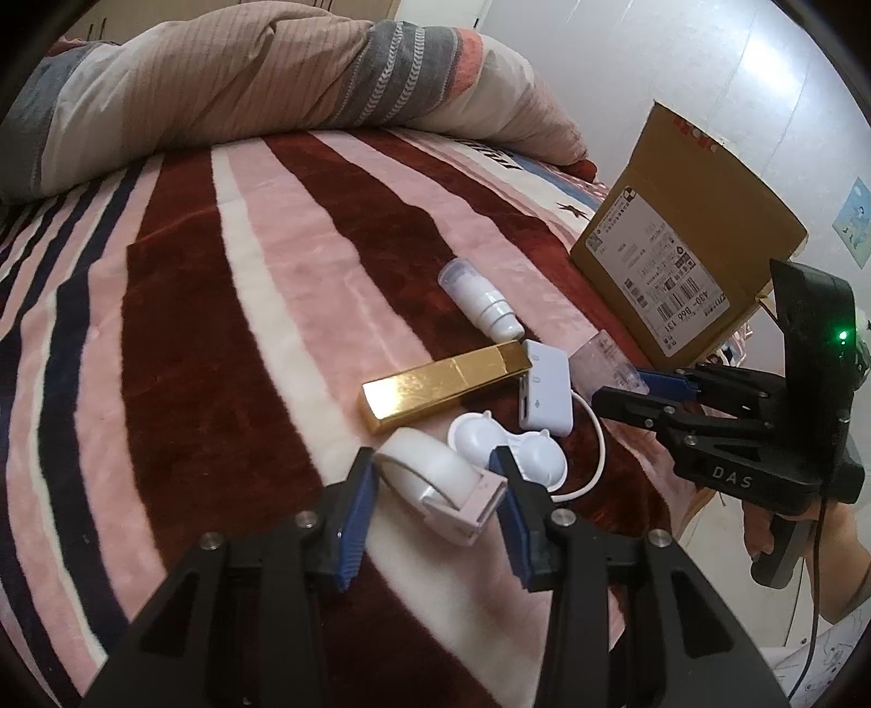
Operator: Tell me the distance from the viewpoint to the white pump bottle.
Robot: 18.5 cm
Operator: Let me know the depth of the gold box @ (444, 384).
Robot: 14.6 cm
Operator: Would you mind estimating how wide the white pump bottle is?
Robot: 2.4 cm
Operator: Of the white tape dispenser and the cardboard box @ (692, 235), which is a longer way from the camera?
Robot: the cardboard box
